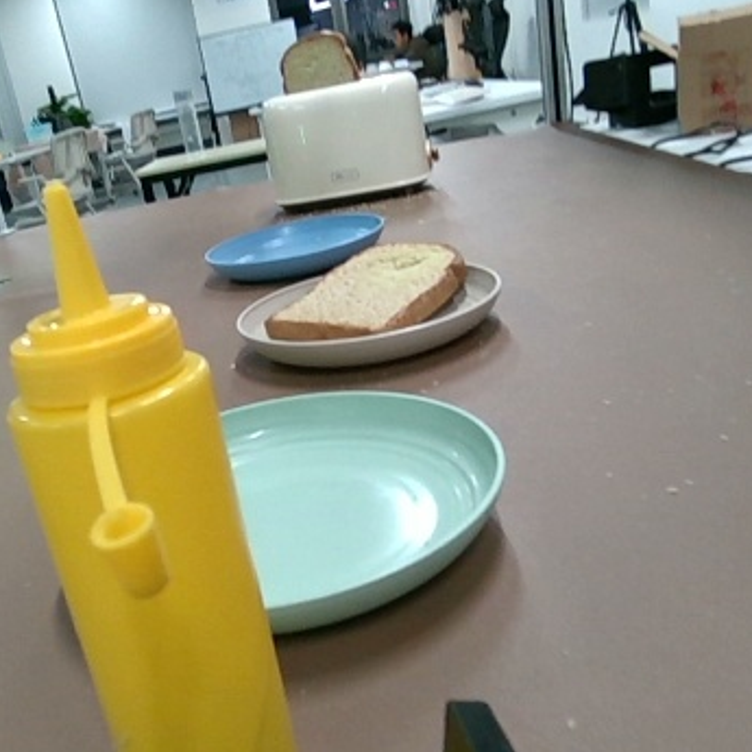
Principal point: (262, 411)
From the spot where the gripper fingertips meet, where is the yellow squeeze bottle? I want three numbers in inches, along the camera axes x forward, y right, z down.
(1.3, -0.2, -0.1)

